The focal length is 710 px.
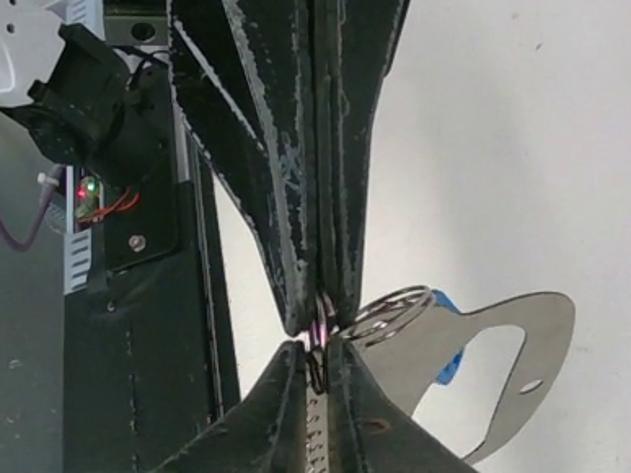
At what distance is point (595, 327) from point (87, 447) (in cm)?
37.2

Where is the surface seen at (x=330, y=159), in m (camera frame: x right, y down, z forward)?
(0.003, -0.015, 0.142)

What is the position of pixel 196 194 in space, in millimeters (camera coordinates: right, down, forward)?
(-98, -33, 583)

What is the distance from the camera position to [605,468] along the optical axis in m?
0.387

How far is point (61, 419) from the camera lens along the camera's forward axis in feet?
1.781

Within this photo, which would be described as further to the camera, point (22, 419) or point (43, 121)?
point (22, 419)

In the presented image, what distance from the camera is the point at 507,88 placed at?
0.512 metres

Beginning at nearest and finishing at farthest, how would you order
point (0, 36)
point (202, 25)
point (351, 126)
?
point (351, 126) < point (202, 25) < point (0, 36)

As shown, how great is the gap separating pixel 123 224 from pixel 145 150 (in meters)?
0.064

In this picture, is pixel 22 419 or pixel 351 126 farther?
pixel 22 419

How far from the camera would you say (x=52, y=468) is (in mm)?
528

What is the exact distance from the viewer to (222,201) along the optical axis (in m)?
0.570

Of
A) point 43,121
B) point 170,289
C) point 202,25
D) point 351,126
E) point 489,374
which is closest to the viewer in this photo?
point 351,126

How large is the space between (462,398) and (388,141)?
0.663 feet

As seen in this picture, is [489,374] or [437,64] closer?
[489,374]

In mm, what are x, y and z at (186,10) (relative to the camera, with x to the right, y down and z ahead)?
(-30, -53, 167)

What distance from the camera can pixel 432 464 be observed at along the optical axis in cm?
8.2

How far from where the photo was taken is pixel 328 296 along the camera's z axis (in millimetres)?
146

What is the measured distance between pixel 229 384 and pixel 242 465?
0.430 metres

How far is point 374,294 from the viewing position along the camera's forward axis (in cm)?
48.5

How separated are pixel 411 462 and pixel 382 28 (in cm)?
8.9

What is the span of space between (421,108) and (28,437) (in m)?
0.399

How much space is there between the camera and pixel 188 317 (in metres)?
0.535
